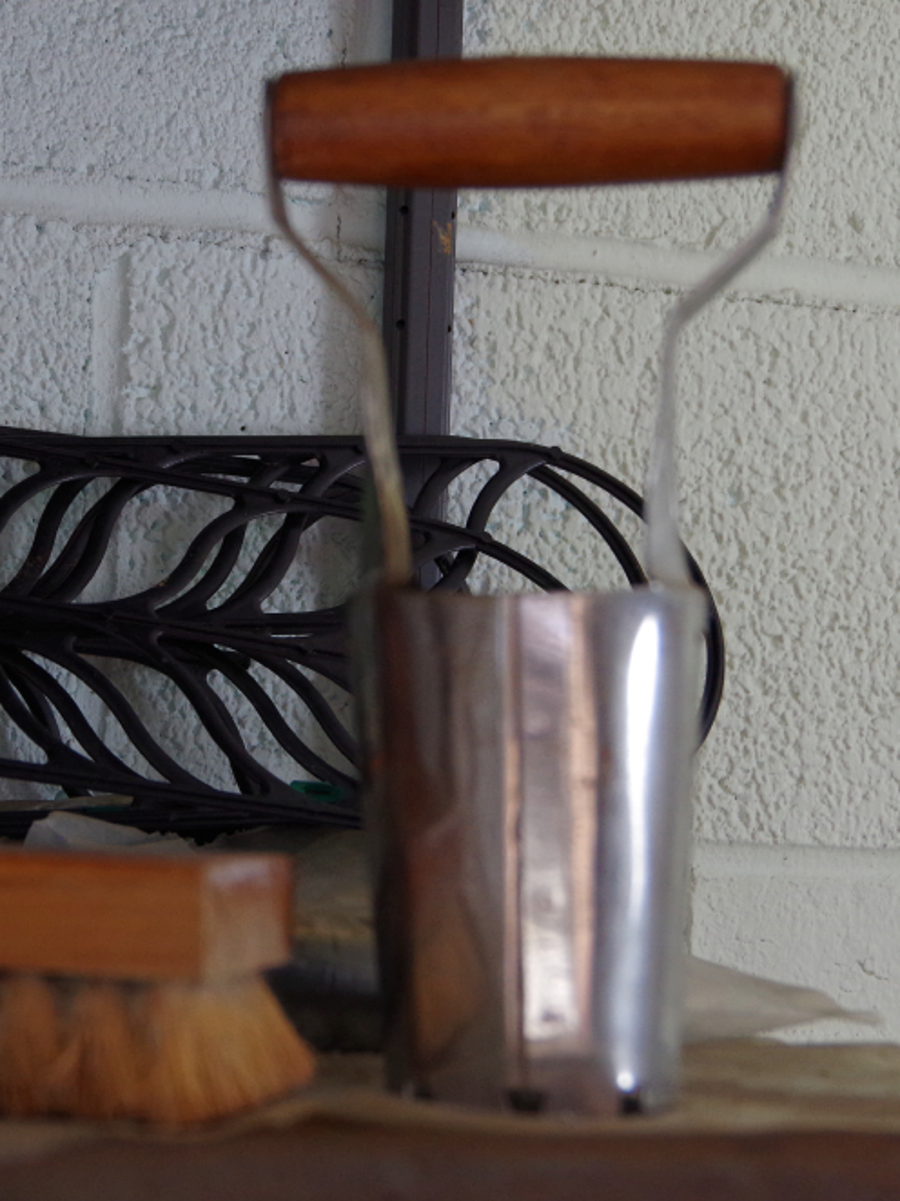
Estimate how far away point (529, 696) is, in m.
0.632
